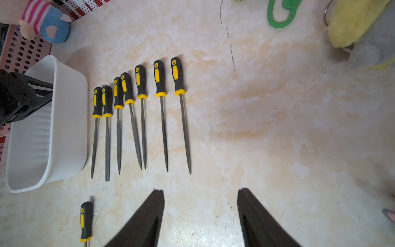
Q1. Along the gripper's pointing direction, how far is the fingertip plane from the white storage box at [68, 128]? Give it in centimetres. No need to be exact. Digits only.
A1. 17

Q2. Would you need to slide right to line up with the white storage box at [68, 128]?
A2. no

